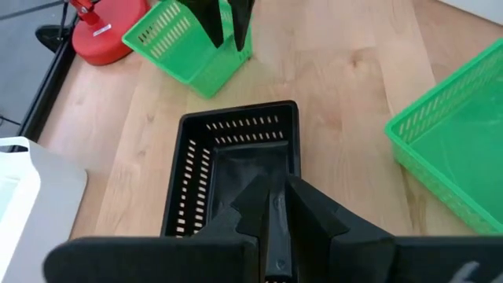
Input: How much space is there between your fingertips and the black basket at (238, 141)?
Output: 16.5 cm
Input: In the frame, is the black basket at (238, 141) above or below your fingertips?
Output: above
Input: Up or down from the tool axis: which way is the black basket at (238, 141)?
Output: down
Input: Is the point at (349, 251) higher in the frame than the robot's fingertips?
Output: no
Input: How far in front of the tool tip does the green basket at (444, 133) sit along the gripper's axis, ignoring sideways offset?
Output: 12.3 cm
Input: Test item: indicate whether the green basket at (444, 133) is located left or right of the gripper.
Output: right
